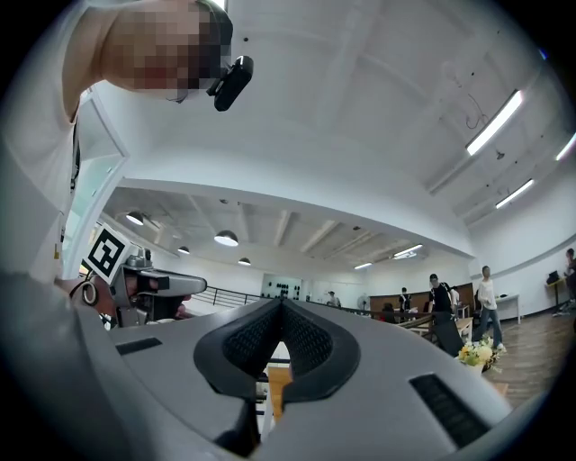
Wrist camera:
closer to camera: the spot at pixel 178,266 or the spot at pixel 171,230? -> spot at pixel 171,230
Work out how far the spot at pixel 296,184 is from the camera's viewpoint. Answer in feet. Digits only. -> 4.8
nearer the camera? the spot at pixel 305,175 or the spot at pixel 210,274 -> spot at pixel 305,175
What's the distance to the spot at pixel 204,202 from the camera position in feet? Digits only. -> 13.6
Estimate the distance from the camera to the spot at pixel 395,185. Answer in feet. Digits only. -> 6.3
